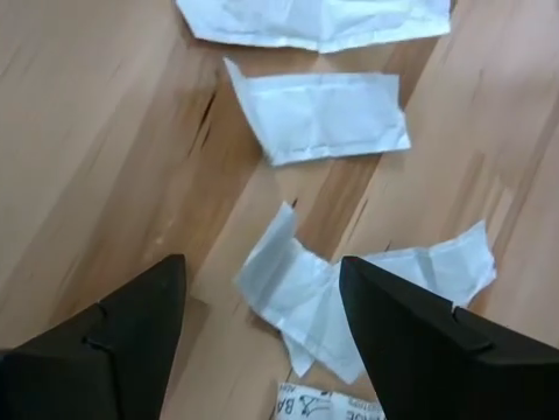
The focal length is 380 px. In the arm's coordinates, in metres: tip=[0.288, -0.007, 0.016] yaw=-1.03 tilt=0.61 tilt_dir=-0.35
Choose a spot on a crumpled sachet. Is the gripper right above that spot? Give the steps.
Crumpled sachet: pixel (322, 291)
Spot straight below the gripper: (248, 275)
Gap right in the picture ≈ 0.026 m
Gap up in the picture ≈ -0.007 m
Picture right, in the arm's axes = (cos(yaw), sin(yaw)) = (cos(-1.03), sin(-1.03)) = (0.515, -0.857)
Picture up, in the arm's axes = (-sin(yaw), cos(yaw)) = (0.857, 0.515)
Move = gap right * picture right + gap up * picture up = 0.026 * (0.515, -0.857) + (-0.007) * (0.857, 0.515) = (0.007, -0.026) m
New position = tip + move = (0.288, -0.007) + (0.007, -0.026) = (0.295, -0.033) m
Distance to move = sqrt(0.007^2 + (-0.026)^2) = 0.027 m
Lined up (within 0.02 m)? 0.027 >= 0.02, so no
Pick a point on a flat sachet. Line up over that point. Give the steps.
Flat sachet: pixel (317, 114)
Spot straight below the gripper: (248, 275)
Gap right in the picture ≈ 0.021 m
Gap up in the picture ≈ 0.051 m
Picture right, in the arm's axes = (cos(yaw), sin(yaw)) = (cos(-1.03), sin(-1.03)) = (0.515, -0.857)
Picture up, in the arm's axes = (-sin(yaw), cos(yaw)) = (0.857, 0.515)
Move = gap right * picture right + gap up * picture up = 0.021 * (0.515, -0.857) + 0.051 * (0.857, 0.515) = (0.055, 0.008) m
New position = tip + move = (0.288, -0.007) + (0.055, 0.008) = (0.343, 0.001) m
Distance to move = sqrt(0.055^2 + 0.008^2) = 0.056 m
Already lined up (within 0.02 m)? 0.056 >= 0.02, so no
